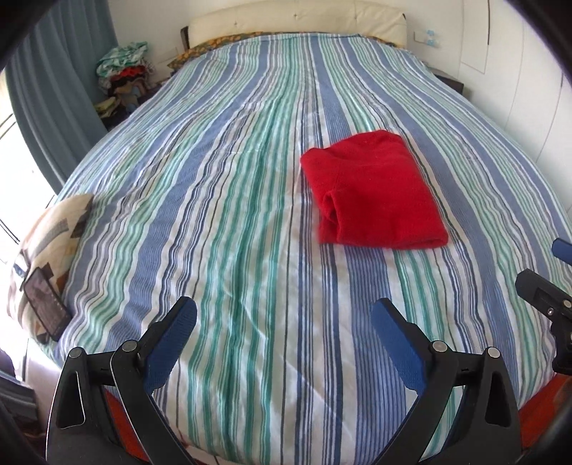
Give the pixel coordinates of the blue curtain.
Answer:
[53, 89]

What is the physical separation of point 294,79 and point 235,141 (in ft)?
1.907

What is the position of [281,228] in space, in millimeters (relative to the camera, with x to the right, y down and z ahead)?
(-4, -10, 300)

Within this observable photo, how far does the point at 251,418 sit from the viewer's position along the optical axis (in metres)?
0.162

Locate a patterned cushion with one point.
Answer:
[46,243]

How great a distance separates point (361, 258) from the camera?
26.4cm

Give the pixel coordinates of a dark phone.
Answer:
(46, 309)

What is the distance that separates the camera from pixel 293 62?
93.1cm

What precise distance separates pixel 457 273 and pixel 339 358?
0.194m

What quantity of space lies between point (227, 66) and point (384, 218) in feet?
4.293

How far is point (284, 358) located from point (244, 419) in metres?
0.081

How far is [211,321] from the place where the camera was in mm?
236

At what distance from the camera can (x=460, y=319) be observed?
0.195 m

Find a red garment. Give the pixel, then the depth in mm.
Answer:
(373, 189), 282 mm

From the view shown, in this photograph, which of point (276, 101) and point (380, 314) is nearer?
point (380, 314)

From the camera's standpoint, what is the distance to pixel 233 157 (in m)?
0.410

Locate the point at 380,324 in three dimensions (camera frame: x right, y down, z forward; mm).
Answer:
(49, 45, 98)

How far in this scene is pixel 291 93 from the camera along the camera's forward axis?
658mm

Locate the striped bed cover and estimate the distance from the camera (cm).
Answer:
(231, 214), 32.2 cm

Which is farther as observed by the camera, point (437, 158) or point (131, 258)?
point (437, 158)

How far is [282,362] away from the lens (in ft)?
0.656

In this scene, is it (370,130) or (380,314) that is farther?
(370,130)
